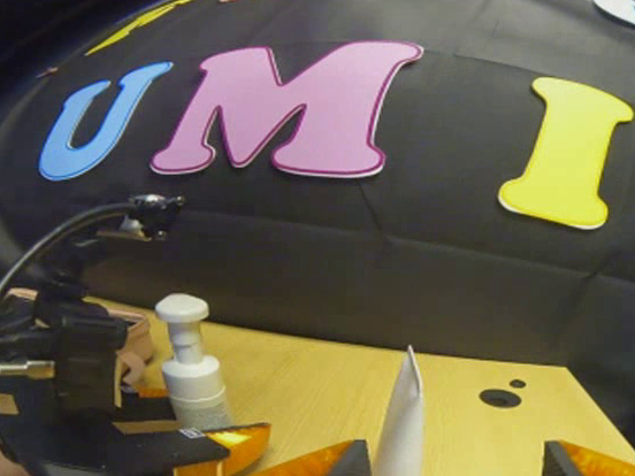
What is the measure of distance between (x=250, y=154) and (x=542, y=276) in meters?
0.475

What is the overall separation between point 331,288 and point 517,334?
0.295m

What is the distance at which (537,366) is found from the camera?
44.1 centimetres

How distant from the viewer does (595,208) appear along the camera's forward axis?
375mm

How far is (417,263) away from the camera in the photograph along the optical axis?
465 millimetres

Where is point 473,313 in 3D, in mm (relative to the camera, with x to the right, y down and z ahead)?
(225, 122, 456)

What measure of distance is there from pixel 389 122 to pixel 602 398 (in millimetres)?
662

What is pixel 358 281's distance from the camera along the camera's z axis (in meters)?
0.494

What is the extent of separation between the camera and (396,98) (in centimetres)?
42.7

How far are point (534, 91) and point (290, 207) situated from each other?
38.2 centimetres

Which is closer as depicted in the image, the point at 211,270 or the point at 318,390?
the point at 318,390

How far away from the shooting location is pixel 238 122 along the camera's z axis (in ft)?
1.598

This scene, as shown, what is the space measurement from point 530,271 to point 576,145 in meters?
0.229

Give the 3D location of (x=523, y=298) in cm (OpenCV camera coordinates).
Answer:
(29.5, 9.1, 43.0)

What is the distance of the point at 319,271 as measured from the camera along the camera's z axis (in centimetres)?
50.7

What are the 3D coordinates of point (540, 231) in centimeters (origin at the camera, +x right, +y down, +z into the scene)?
(29.5, -2.4, 40.6)

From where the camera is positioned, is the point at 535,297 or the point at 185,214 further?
the point at 185,214

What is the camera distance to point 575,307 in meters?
0.407

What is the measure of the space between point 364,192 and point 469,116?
0.182 metres

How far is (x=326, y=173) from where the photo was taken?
469 millimetres
